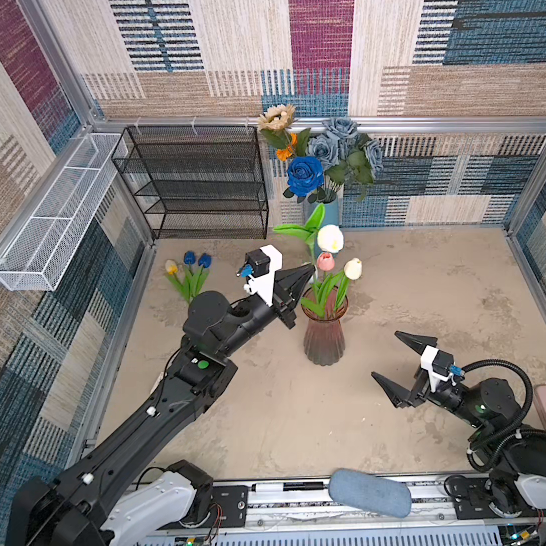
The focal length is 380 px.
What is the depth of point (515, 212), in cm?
123.6
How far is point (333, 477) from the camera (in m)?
0.770
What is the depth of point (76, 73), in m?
0.870
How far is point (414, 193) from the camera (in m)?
1.196
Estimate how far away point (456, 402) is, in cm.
67.7
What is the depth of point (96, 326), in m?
0.963
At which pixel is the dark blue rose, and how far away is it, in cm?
(306, 174), 71.7 cm
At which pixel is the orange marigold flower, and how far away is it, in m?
(283, 154), 0.959 m
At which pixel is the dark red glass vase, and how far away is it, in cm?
(324, 339), 96.1 cm
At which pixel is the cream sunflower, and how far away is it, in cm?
(274, 124), 86.5 cm
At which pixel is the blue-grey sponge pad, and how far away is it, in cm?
(375, 493), 73.4 cm
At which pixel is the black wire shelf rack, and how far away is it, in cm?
(193, 182), 113.1 cm
